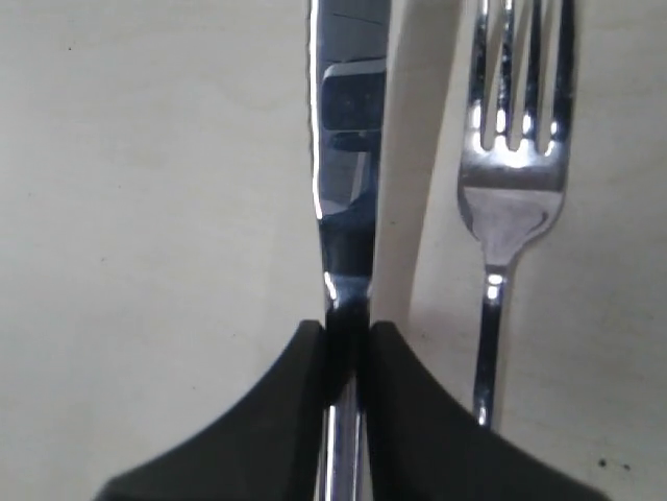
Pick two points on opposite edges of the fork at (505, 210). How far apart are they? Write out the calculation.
Physical span: about 2.3 cm
Endpoints: (459, 206), (556, 216)
Apparent span = sqrt((556 - 459)^2 + (216 - 206)^2) = 98 px
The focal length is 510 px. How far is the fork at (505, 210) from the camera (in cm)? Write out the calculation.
Distance = focal length * physical span / apparent span = 510 * 2.3 / 98 = 12.0 cm
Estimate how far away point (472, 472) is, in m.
0.06
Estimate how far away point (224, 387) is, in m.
0.16
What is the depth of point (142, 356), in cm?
17.6
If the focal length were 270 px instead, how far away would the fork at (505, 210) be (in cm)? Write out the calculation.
Distance = focal length * physical span / apparent span = 270 * 2.3 / 98 = 6.3 cm
